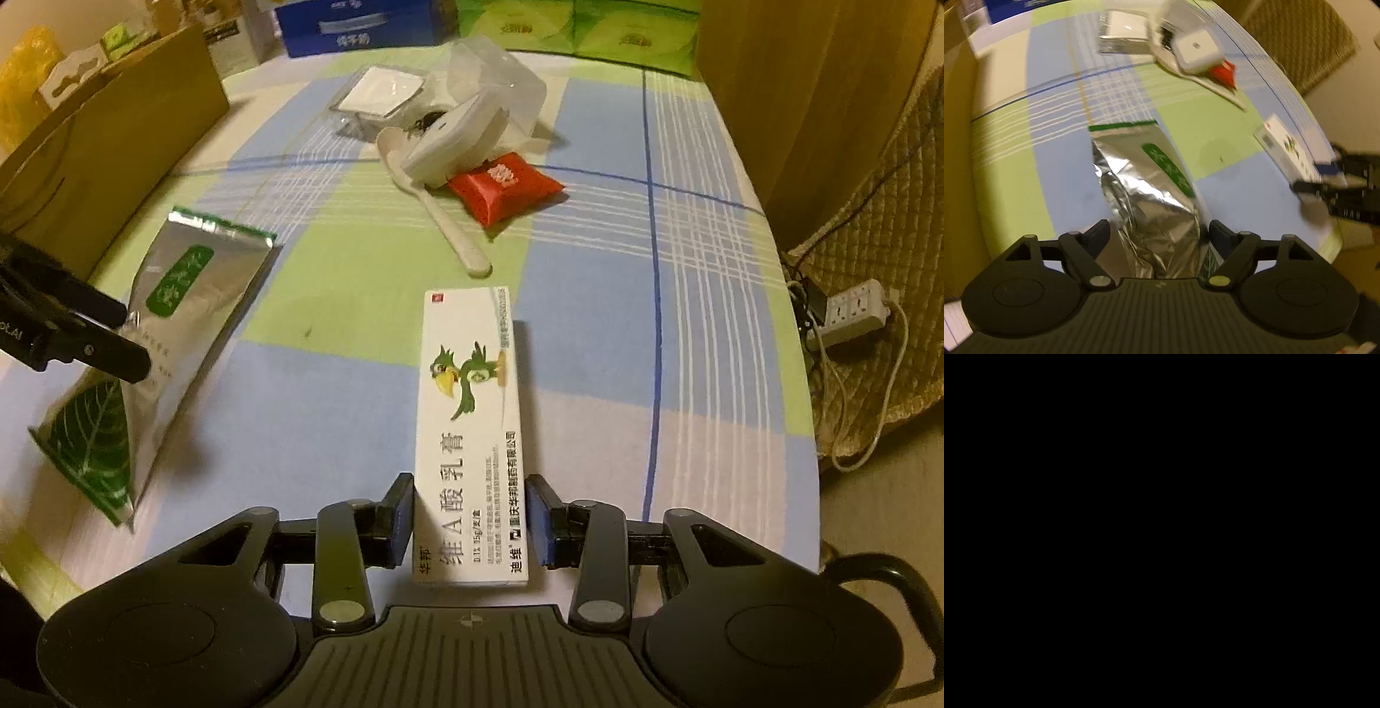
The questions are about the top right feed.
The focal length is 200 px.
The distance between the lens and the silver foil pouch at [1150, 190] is 13.0 centimeters.
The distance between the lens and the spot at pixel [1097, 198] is 18.4 centimeters.
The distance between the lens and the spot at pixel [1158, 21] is 28.3 centimeters.
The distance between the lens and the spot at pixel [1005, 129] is 18.2 centimeters.
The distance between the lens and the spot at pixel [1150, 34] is 24.1 centimeters.
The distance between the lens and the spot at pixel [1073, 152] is 19.3 centimeters.
